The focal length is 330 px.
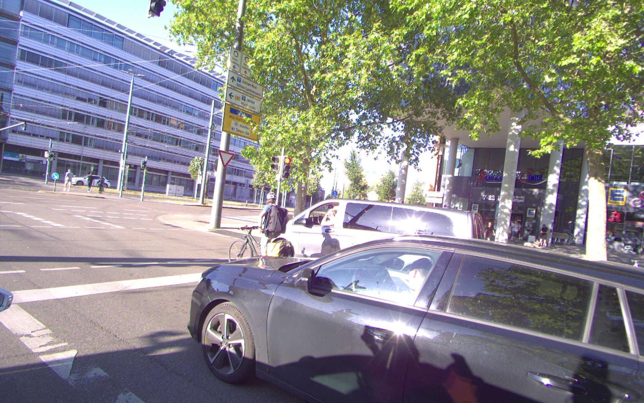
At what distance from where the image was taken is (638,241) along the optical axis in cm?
3013

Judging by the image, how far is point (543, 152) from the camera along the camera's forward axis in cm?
1096

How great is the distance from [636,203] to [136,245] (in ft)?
131

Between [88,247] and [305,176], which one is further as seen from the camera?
[305,176]

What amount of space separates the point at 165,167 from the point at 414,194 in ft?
151

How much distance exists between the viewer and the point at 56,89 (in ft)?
160

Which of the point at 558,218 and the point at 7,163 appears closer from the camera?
the point at 558,218

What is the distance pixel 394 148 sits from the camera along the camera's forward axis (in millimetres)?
18846

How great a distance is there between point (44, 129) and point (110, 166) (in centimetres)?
1013

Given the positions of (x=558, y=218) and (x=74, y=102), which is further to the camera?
(x=74, y=102)

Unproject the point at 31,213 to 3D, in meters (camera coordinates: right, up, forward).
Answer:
(-10.68, -0.11, 12.09)

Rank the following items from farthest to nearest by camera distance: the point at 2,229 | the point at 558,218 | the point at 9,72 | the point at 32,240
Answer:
the point at 9,72, the point at 558,218, the point at 2,229, the point at 32,240

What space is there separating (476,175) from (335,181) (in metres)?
21.4

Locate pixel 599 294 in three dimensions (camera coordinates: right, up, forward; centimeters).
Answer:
(141, -41, 169)

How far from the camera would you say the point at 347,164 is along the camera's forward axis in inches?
1514

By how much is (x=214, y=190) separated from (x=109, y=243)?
227ft

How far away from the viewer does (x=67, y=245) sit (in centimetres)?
747

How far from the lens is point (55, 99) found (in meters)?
48.8

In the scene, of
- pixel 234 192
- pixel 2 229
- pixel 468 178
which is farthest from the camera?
pixel 234 192

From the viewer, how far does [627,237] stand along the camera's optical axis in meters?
30.6

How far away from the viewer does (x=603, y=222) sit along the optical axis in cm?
1118

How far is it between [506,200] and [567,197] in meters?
15.8

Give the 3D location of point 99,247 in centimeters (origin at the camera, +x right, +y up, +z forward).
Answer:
(-522, -83, 772)
